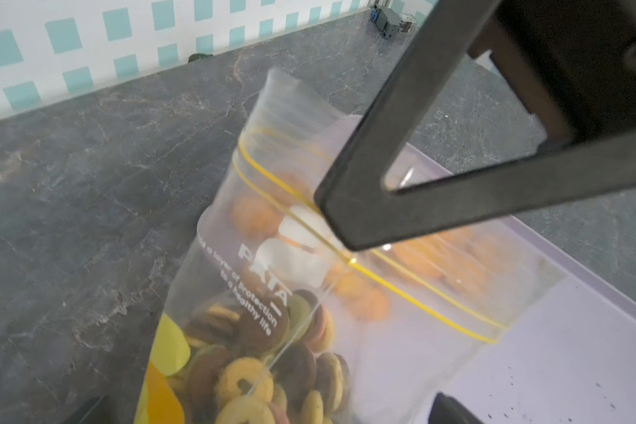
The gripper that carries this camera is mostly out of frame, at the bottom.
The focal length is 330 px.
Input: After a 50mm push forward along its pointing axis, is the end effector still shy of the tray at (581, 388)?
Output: yes
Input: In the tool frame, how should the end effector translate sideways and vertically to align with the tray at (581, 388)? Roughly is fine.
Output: 247mm to the right and 135mm down
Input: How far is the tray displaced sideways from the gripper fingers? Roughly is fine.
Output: 247mm to the right
